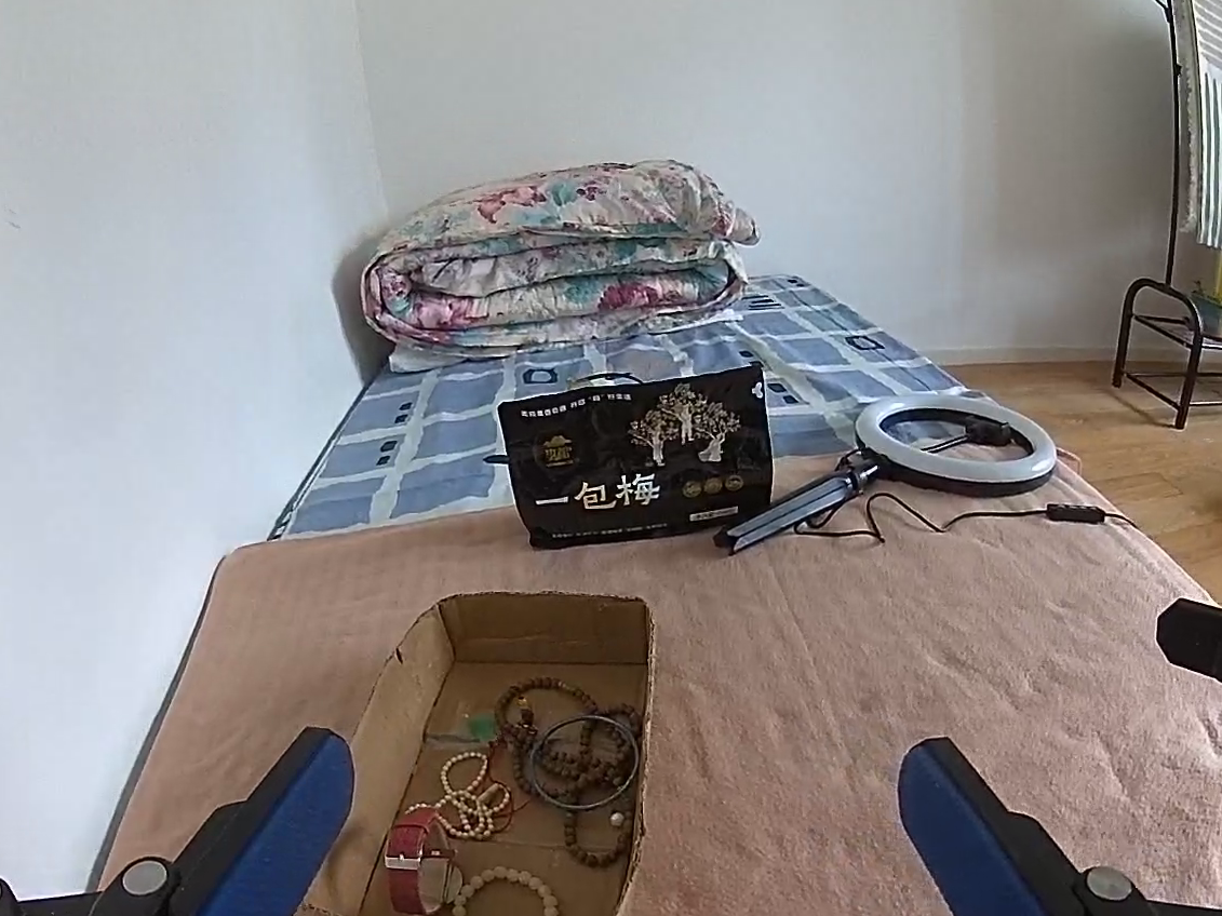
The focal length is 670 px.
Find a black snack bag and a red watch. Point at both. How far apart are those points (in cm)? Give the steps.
Black snack bag: pixel (642, 474), depth ~ 59.6 cm
Red watch: pixel (413, 849), depth ~ 30.5 cm
Difference across the image ~ 25.3 cm
Depth difference = 59.6 - 30.5 = 29.1 cm
Total distance = sqrt(difference across the image**2 + depth difference**2) = sqrt(25.3**2 + 29.1**2) = 38.6 cm
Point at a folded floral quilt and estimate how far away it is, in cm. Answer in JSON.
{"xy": [559, 247], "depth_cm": 112.5}
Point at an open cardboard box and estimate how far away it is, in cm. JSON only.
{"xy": [402, 674], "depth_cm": 43.8}
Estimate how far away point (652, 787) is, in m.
0.40
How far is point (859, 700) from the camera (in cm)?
43.8
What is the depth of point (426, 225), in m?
1.05
